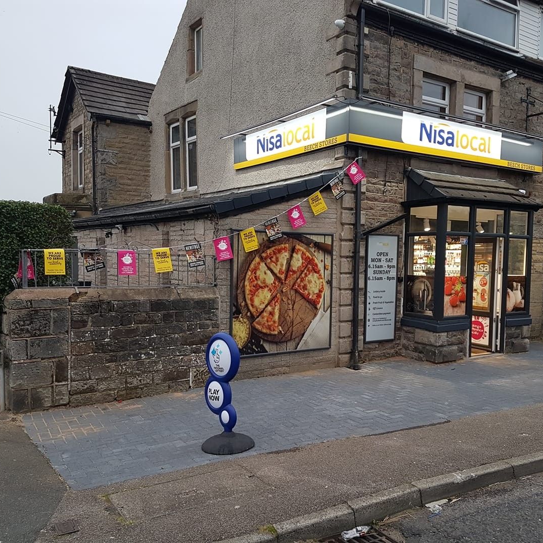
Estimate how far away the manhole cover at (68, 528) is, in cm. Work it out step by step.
Opposite edges: (54, 530), (78, 524)
Physical span: about 18.7 cm
Span in pixels = sqrt((78 - 54)^2 + (530 - 524)^2) = 25 px
Focal length: about 520 px
Distance from the camera = focal length * physical span / span in pixels = 520 * 18.7 / 25 = 389.0 cm
